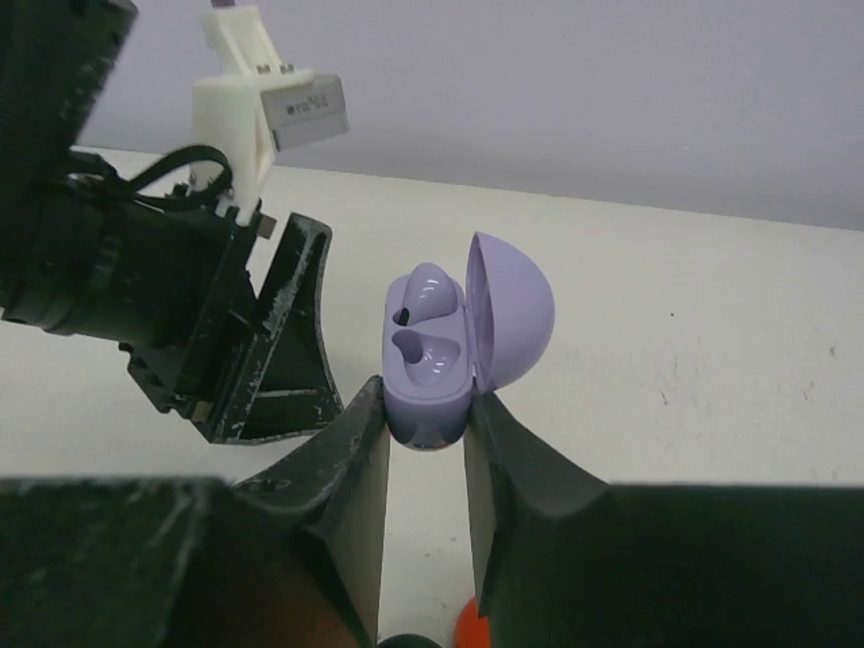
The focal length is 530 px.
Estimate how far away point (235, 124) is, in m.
0.196
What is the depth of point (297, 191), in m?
0.625
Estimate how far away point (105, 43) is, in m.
0.148
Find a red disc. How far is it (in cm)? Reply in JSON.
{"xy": [473, 628], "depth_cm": 24.5}
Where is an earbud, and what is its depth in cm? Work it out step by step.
Pixel: (429, 297)
Opposite edges: (406, 289), (455, 309)
Span in the image = √((455 − 406)² + (309 − 289)²) = 53 px
True span ≈ 1.3 cm
Depth = focal length × true span ÷ span in the image = 530 × 1.3 ÷ 53 = 13.0 cm
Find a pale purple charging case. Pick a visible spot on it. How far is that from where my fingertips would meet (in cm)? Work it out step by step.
Where the fingertips would meet: pixel (428, 390), depth ≈ 14.9 cm
Pale purple charging case: pixel (448, 340), depth ≈ 12.4 cm
Ahead = object depth − fingertip depth = 12.4 − 14.9 = -2.5 cm
Right of the fingertips ≈ 0.5 cm
Down from the fingertips ≈ -1.5 cm
Distance = √(ahead² + right² + down²) = √((-2.5)² + 0.5² + (-1.5)²) = 3.0 cm
